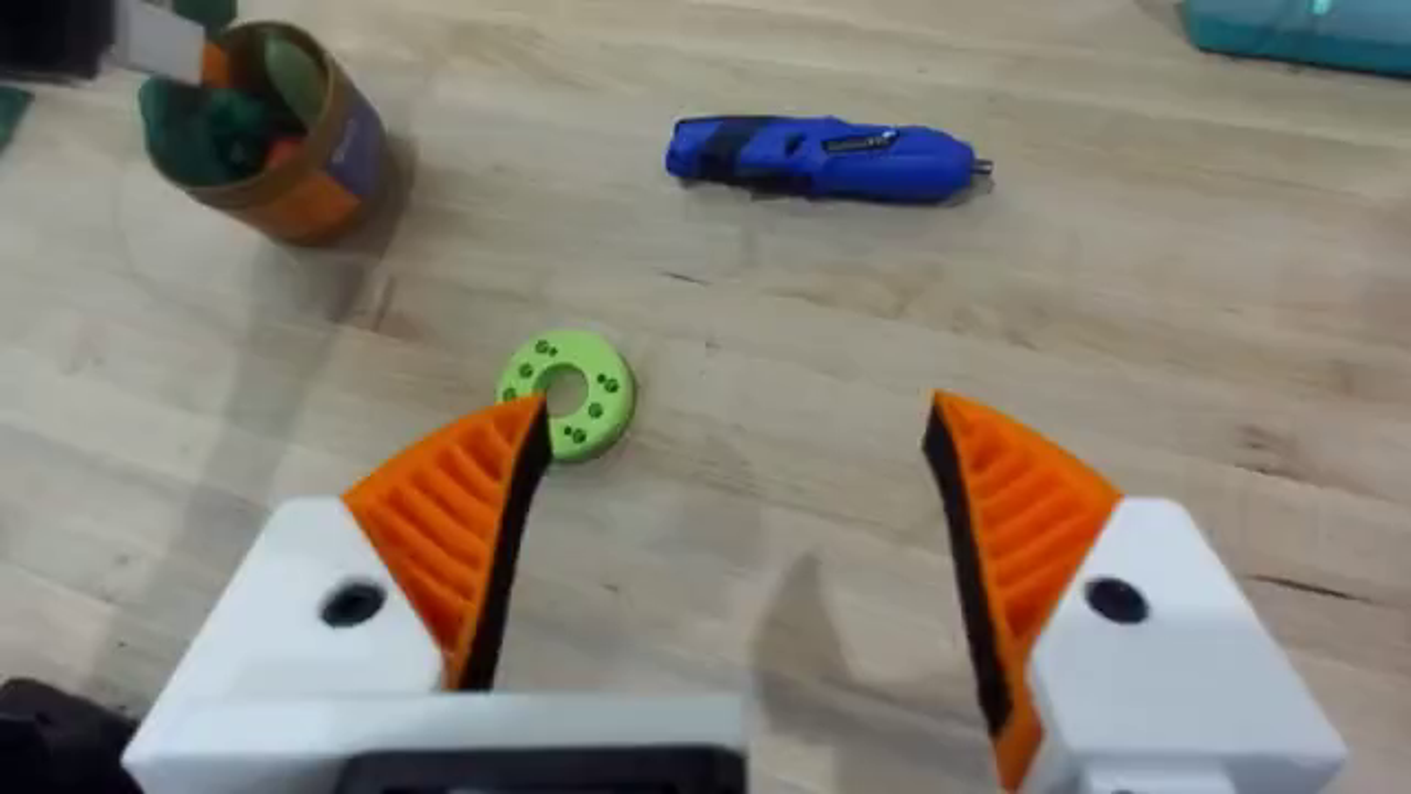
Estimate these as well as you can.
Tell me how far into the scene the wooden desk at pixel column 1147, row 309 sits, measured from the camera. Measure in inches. approximately 19.8 inches
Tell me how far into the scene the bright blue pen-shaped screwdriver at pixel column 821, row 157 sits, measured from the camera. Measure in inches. approximately 20.8 inches
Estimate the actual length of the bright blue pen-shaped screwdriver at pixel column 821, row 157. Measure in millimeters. approximately 216 millimeters
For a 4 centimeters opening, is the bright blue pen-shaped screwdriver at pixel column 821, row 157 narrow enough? nope
